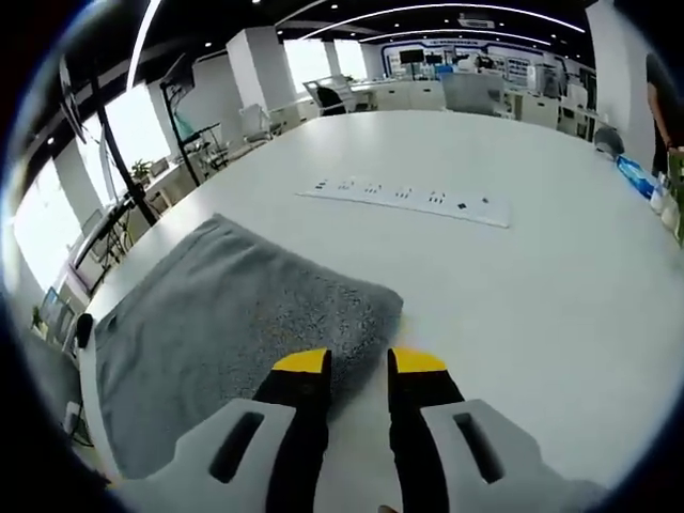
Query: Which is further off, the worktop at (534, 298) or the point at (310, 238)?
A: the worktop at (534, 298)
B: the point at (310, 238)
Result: B: the point at (310, 238)
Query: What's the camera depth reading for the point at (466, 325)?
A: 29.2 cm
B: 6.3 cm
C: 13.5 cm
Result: C: 13.5 cm
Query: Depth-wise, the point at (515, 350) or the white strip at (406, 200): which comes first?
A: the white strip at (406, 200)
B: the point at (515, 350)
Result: B: the point at (515, 350)
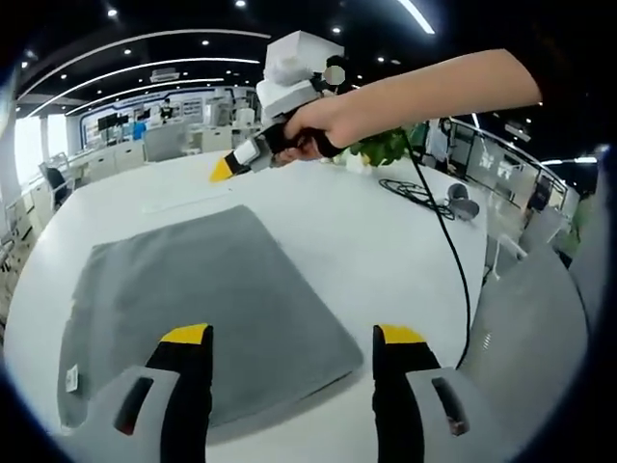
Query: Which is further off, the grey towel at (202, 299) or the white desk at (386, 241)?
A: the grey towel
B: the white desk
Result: B: the white desk
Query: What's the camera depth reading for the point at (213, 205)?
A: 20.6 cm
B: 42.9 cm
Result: B: 42.9 cm
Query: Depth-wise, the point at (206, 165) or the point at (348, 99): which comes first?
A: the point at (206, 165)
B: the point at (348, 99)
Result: B: the point at (348, 99)
